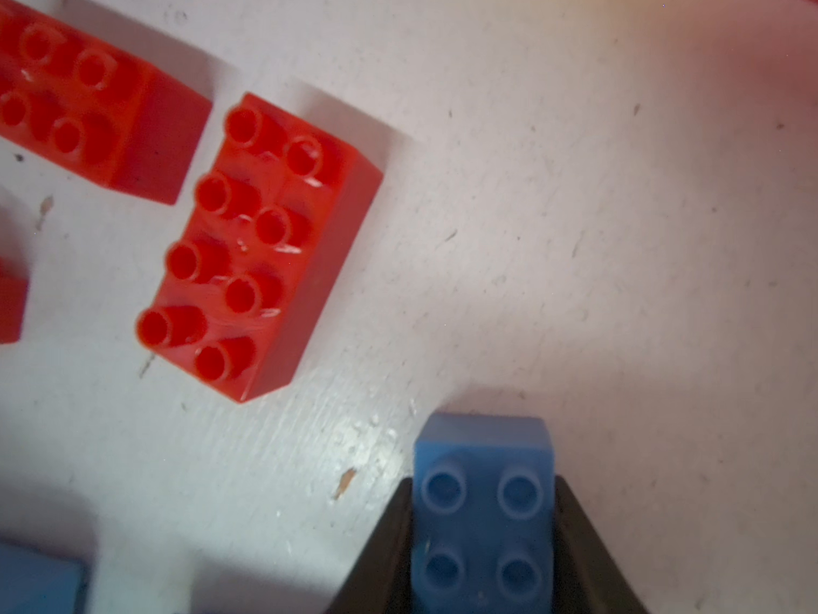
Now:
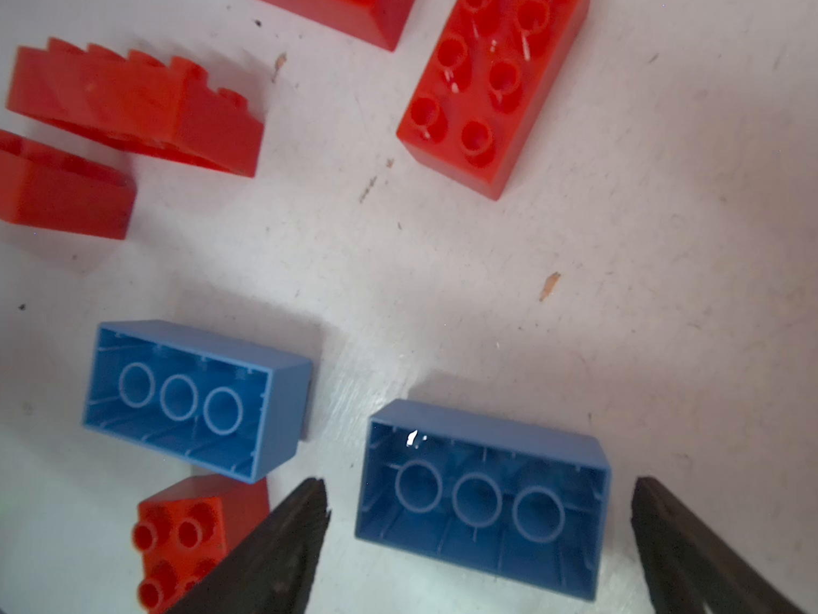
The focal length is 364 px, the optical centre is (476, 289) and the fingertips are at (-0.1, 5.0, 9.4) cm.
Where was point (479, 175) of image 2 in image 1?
[227, 391]
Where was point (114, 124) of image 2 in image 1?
out of view
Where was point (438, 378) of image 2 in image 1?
[229, 580]
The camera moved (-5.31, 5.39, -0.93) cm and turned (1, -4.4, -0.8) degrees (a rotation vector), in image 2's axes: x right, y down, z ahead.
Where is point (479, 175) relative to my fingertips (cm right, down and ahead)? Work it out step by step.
In image 1: (227, 391)
Lens distortion: small
With the camera's turn undone = (227, 391) rotated by (-1, 4.4, 0.8) degrees = (264, 390)
Parallax in x = 264 - 479 = -215 px
Pixels from centre = 264 - 476 = -212 px
Depth = (focal length · move right - pixels from centre · move ahead) / parallax = (364 · (-5.31) - (-212) · (-0.93)) / (-215) = (-1932.84 - 197.16) / (-215) = -2130 / (-215) = 9.9 cm
Right of the camera ≈ 0.1 cm
Down from the camera ≈ -2.9 cm
Offset = (right, down, depth) - fingertips = (0.1, -2.9, 9.9) - (-0.1, 5.0, 9.4) = (0.2, -7.9, 0.5) cm
Would the fingertips close on that exact spot? no
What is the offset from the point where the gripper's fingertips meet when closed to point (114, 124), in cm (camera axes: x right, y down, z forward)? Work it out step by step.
In image 1: out of view, so can't triangulate
Estimated depth ≈ 10.7 cm
Right of the camera ≈ -10.7 cm
Down from the camera ≈ -4.6 cm
Offset = (right, down, depth) - fingertips = (-10.7, -4.6, 10.7) - (-0.1, 5.0, 9.4) = (-10.6, -9.6, 1.3) cm
Would the fingertips close on that exact spot? no
